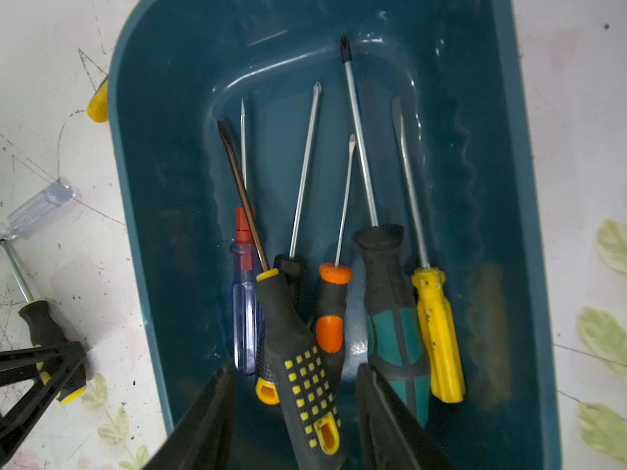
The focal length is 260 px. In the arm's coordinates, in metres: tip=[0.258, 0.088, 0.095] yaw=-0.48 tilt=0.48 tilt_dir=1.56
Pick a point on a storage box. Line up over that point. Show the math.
Storage box: pixel (173, 203)
Spot straight below the gripper: (318, 320)
Error right in the picture ~ -0.082 m
Error up in the picture ~ 0.064 m
Picture right, in the arm's axes = (cos(yaw), sin(yaw)) = (cos(-0.48), sin(-0.48)) = (0.887, -0.462)
Picture up, in the arm's axes = (-sin(yaw), cos(yaw)) = (0.462, 0.887)
Move = error right * picture right + error up * picture up = -0.082 * (0.887, -0.462) + 0.064 * (0.462, 0.887) = (-0.043, 0.095) m
New position = tip + move = (0.258, 0.088) + (-0.043, 0.095) = (0.215, 0.183) m
Length of the move = sqrt((-0.043)**2 + 0.095**2) = 0.104 m
Already lined up (within 0.02 m)? 0.104 >= 0.02, so no
